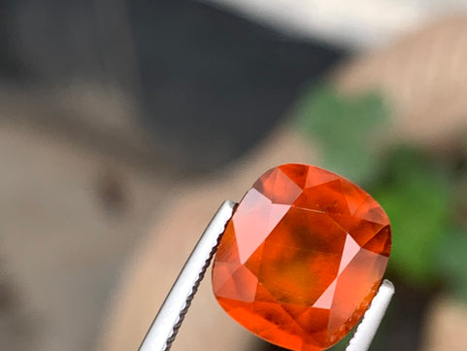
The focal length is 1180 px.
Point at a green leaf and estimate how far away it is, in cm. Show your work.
Position in the image: (416, 214)
Edge pixels: (414, 154), (419, 284)
Span in the image = √((419 − 414)² + (284 − 154)²) = 130 px
True span ≈ 2.6 cm
Depth = focal length × true span ÷ span in the image = 1180 × 2.6 ÷ 130 = 23.6 cm
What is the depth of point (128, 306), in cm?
24.9
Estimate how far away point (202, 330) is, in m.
0.24
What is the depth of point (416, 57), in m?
0.24
